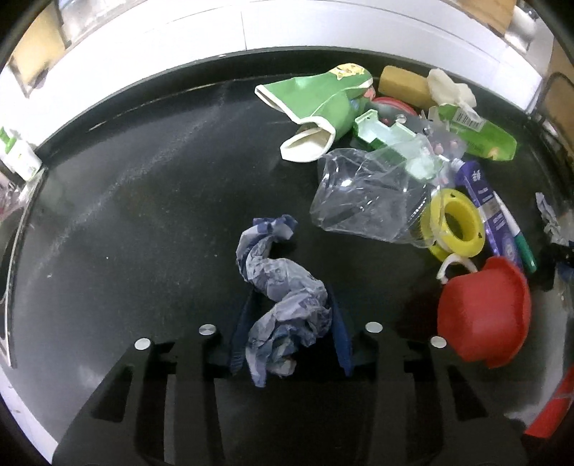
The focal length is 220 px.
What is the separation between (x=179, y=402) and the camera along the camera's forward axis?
4.2 centimetres

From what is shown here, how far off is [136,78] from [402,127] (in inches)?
14.07

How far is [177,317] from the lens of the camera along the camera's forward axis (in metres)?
0.122

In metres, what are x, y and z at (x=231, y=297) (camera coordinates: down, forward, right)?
(0.039, 0.128, -0.034)

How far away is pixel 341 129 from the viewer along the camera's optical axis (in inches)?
5.55

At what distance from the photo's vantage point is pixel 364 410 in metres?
0.095

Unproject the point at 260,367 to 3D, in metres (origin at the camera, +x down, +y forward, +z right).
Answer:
(0.062, 0.088, -0.012)

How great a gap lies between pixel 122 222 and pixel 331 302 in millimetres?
179

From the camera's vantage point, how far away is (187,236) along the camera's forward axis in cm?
14.6

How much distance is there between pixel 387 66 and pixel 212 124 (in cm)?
24.0

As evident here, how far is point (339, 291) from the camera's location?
12.7 cm

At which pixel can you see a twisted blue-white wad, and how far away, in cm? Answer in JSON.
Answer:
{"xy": [283, 287], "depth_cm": 10.9}

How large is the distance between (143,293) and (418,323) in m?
0.188

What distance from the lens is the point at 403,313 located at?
11.9 cm

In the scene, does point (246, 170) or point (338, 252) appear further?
point (246, 170)

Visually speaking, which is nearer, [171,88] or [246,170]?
[246,170]

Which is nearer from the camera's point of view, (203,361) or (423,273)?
(203,361)

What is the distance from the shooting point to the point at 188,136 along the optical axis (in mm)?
192
